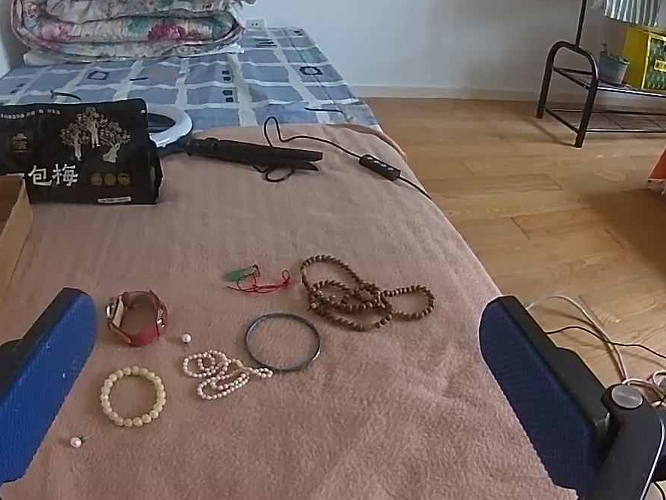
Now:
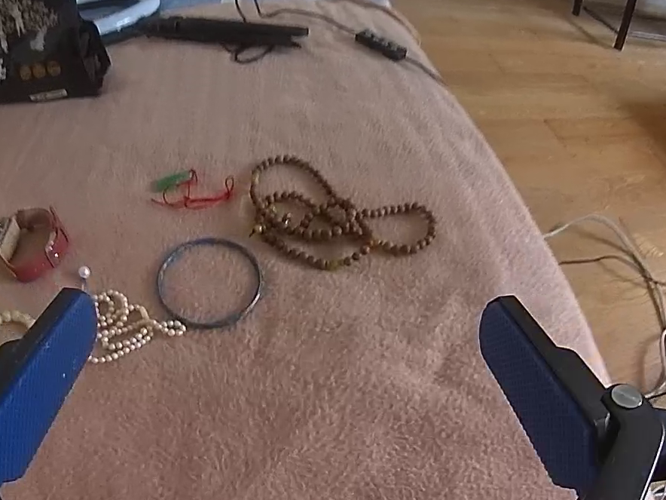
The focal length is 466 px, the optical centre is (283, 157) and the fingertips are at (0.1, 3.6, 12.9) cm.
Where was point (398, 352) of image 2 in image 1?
[418, 378]
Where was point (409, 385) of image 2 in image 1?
[427, 397]
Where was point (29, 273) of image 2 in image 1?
[141, 340]
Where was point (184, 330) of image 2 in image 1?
[271, 374]
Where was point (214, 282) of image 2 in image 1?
[286, 341]
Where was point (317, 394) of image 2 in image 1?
[370, 406]
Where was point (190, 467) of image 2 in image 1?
[292, 459]
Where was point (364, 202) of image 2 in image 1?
[383, 285]
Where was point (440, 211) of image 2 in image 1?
[435, 290]
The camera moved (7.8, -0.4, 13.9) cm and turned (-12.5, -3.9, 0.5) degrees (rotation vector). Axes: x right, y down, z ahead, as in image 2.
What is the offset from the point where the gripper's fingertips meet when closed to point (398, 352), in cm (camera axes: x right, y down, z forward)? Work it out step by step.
Match in image 1: (418, 378)
Lens distortion: too large to triangulate
Estimated depth: about 25.2 cm
Right of the camera: about 6.9 cm
Down from the camera: about 11.5 cm
Offset = (right, down, depth) - fingertips = (6.9, 11.5, 25.2) - (0.1, 3.6, 12.9) = (6.8, 7.9, 12.3) cm
Between the fingers? no
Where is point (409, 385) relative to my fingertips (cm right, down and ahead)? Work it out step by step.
Match in image 1: (427, 397)
Lens distortion: too large to triangulate
Estimated depth: about 23.5 cm
Right of the camera: about 7.2 cm
Down from the camera: about 13.0 cm
Offset = (right, down, depth) - fingertips = (7.2, 13.0, 23.5) - (0.1, 3.6, 12.9) = (7.1, 9.4, 10.6) cm
Between the fingers? no
